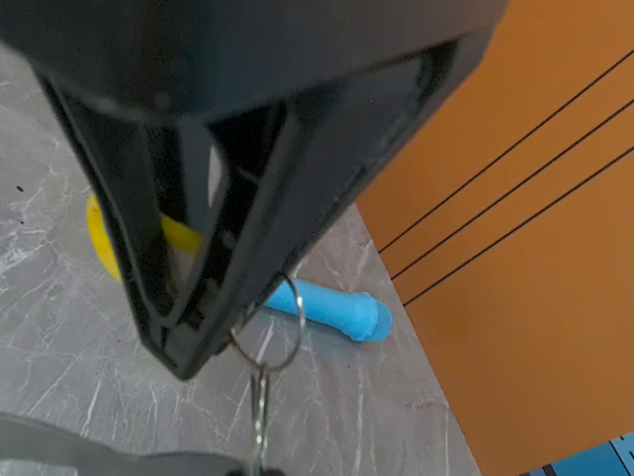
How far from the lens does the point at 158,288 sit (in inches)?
4.23

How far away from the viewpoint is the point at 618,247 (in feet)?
1.89

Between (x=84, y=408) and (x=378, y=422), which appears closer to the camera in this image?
(x=84, y=408)

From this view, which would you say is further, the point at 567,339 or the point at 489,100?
the point at 489,100

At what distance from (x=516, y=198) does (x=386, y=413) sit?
10.26 inches

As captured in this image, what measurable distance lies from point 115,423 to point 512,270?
44.2 centimetres

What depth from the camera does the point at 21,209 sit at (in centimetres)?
43.4

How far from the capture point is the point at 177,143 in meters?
0.10

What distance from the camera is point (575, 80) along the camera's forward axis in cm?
60.0

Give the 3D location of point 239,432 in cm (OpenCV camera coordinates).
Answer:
(-6.8, 14.9, 47.2)

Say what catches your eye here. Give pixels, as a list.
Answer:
- yellow-tagged key [100,235]

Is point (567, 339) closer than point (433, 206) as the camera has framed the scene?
Yes

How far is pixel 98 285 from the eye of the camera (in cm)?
44.7

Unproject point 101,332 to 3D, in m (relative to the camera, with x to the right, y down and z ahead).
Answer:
(-0.174, 0.069, 0.431)

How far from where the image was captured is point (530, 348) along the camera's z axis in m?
0.63

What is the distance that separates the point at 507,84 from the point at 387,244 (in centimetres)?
23.8

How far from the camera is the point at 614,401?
579 mm

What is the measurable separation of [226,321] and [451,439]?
61.4 cm
